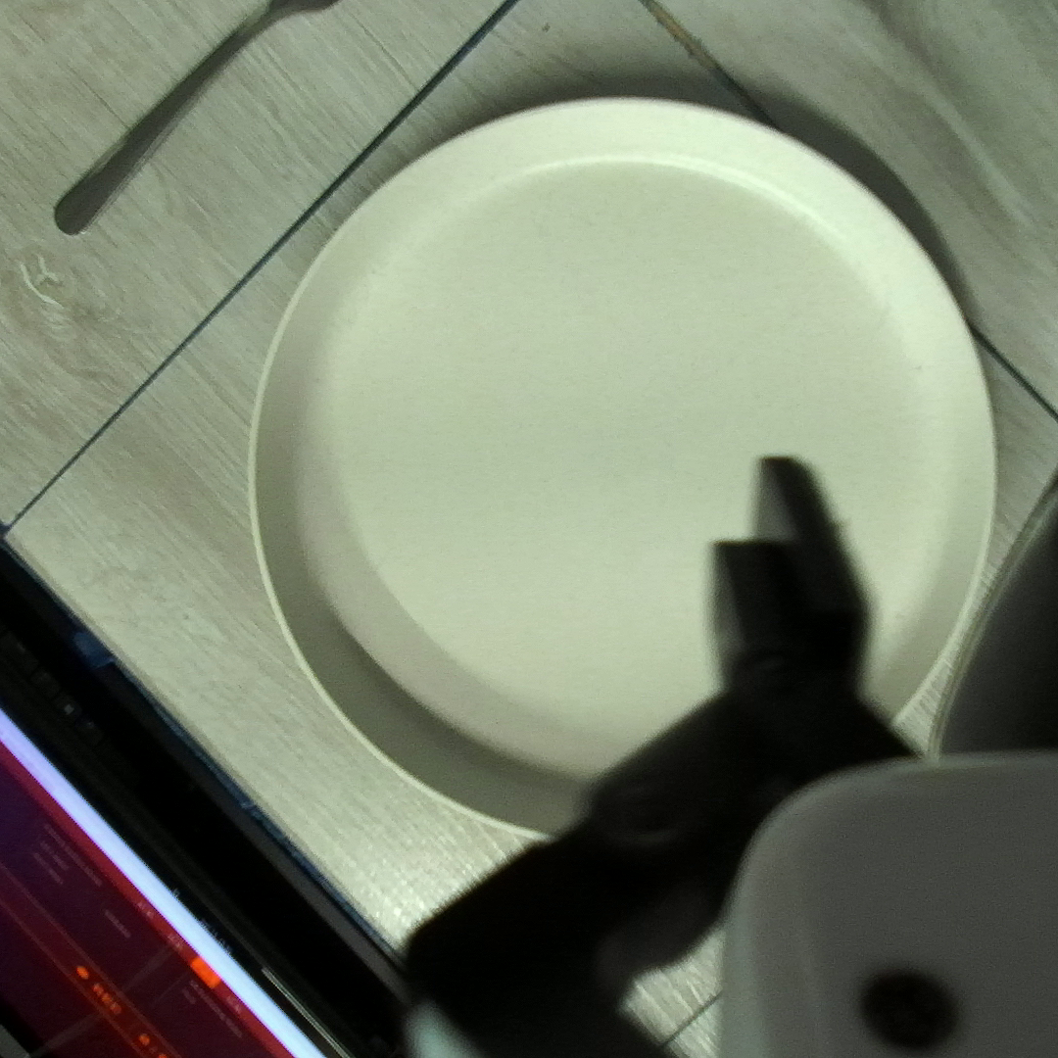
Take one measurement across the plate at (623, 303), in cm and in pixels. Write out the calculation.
Actual size ~ 25.3 cm
Edge pixels: (261, 565), (964, 324)
Apparent size = sqrt((964 - 261)**2 + (565 - 324)**2) = 743 px
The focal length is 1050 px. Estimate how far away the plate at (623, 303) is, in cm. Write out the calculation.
Depth = focal length * actual size / apparent size = 1050 * 25.3 / 743 = 35.8 cm
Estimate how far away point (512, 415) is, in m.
0.381
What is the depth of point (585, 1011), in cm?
9.0
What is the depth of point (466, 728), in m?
0.384
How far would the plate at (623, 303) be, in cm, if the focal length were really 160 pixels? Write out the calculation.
Depth = focal length * actual size / apparent size = 160 * 25.3 / 743 = 5.4 cm
